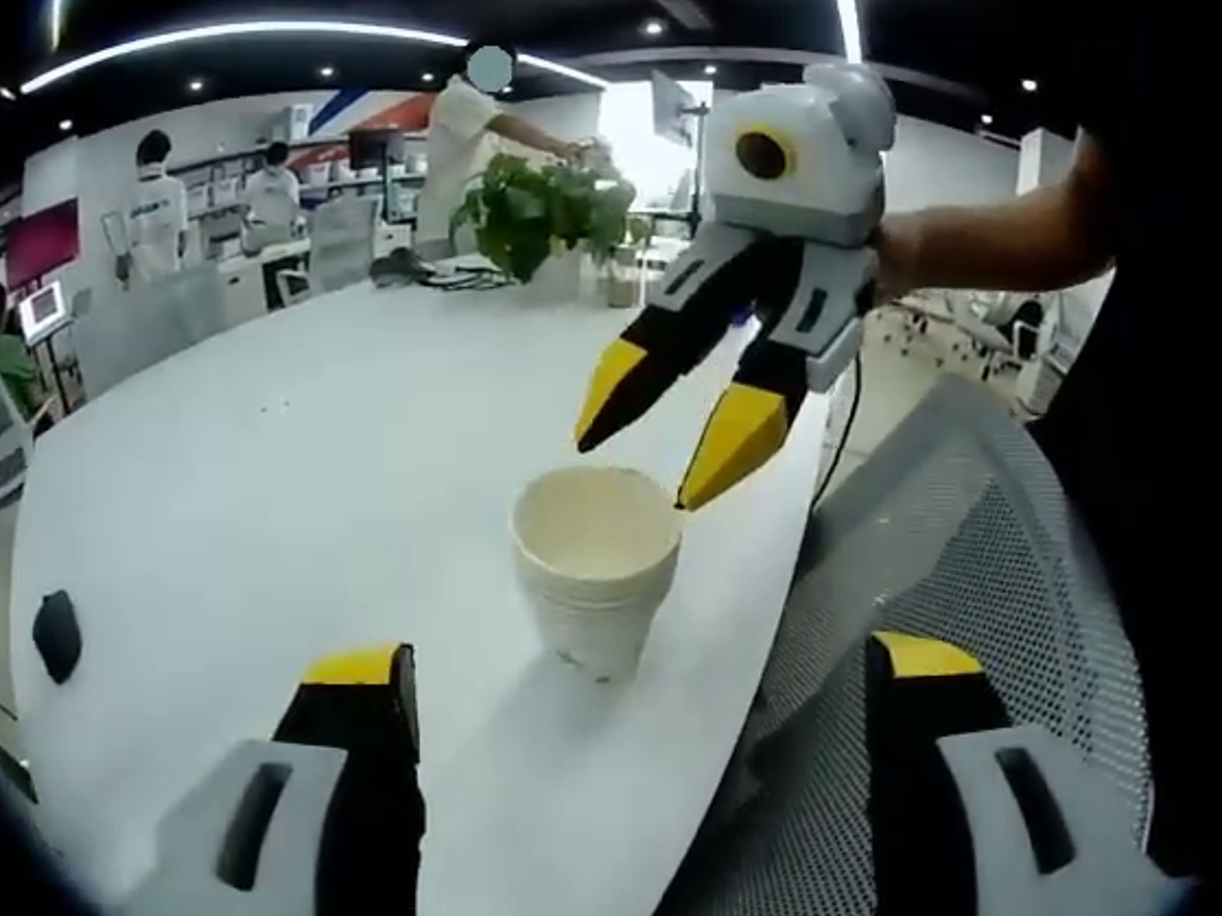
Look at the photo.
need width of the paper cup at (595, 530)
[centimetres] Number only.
6.2

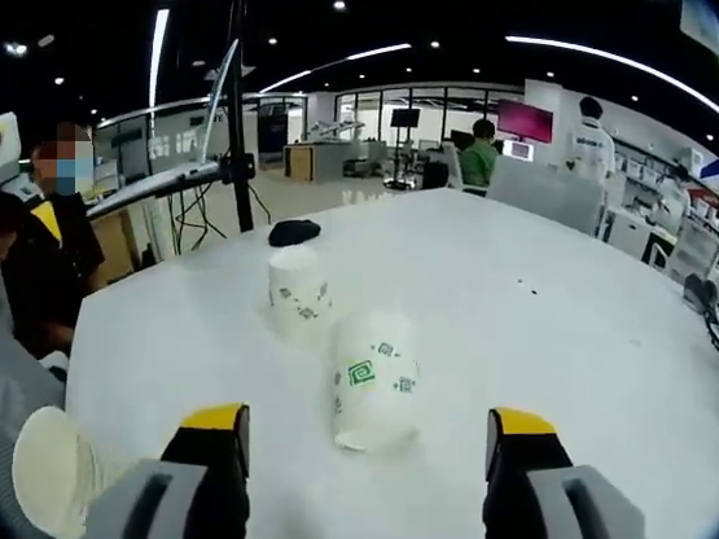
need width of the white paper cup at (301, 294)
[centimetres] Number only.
5.6

